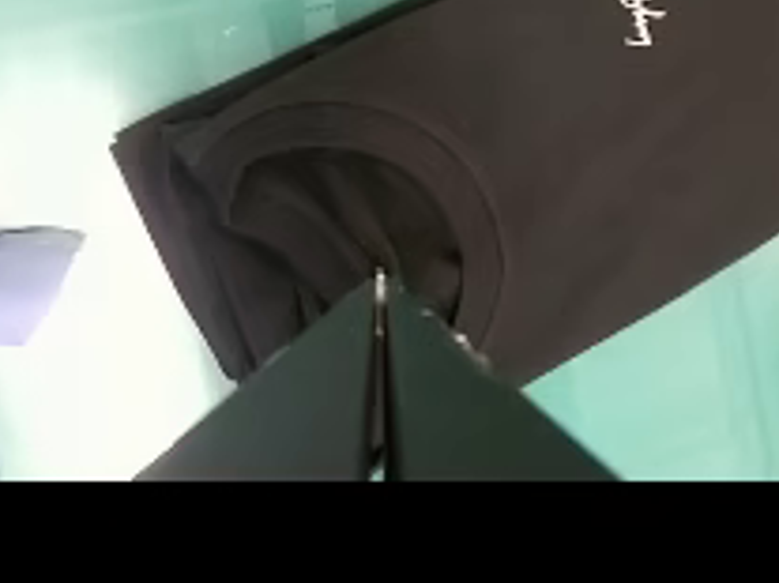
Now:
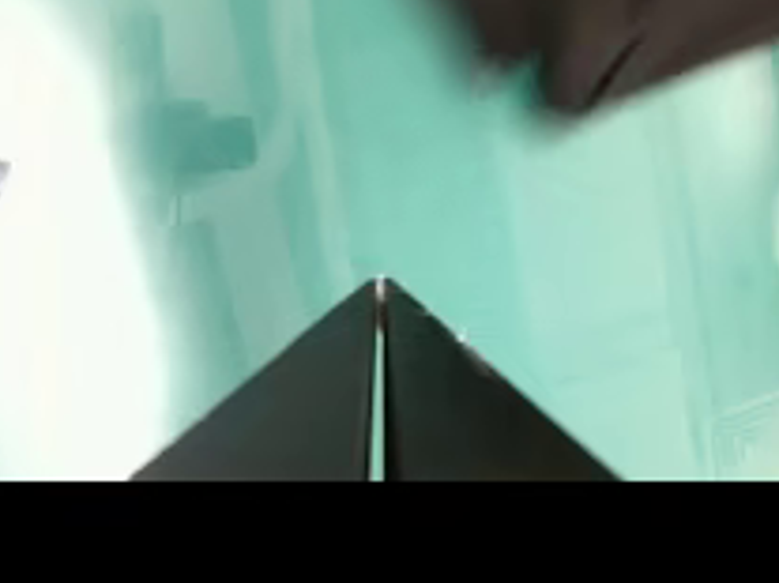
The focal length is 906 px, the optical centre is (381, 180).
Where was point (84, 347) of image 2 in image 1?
[145, 412]
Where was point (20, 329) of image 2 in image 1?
[87, 392]
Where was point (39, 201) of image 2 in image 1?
[110, 271]
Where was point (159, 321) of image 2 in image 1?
[216, 388]
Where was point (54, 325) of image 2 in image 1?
[118, 389]
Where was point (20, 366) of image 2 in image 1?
[85, 428]
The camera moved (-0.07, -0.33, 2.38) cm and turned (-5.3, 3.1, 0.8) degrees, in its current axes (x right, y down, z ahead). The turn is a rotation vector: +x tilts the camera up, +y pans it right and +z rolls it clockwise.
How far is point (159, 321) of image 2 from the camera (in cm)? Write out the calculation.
Match in image 1: (216, 388)
Lens distortion: small
With the camera's turn undone = (216, 388) rotated by (5.3, -3.1, -0.8) degrees = (170, 306)
Shift in y = 306 - 321 = -15 px
Pixels from centre = 306 - 180 = 126 px
Depth = (focal length * move down - pixels from centre * move ahead) / shift = (906 * (-0.33) - 126 * 2.38) / (-15) = (-298.98 - 299.88) / (-15) = -598.86 / (-15) = 39.9 cm
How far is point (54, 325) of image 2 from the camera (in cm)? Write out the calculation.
Match in image 1: (118, 389)
Lens distortion: small
With the camera's turn undone = (118, 389) rotated by (5.3, -3.1, -0.8) degrees = (71, 309)
Shift in x = 71 - 54 = 17 px
Pixels from centre = 71 - 381 = -310 px
Depth = (focal length * move right - pixels from centre * move ahead) / shift = (906 * (-0.07) - (-310) * 2.38) / 17 = (-63.42 - (-737.8)) / 17 = 674.38 / 17 = 39.7 cm
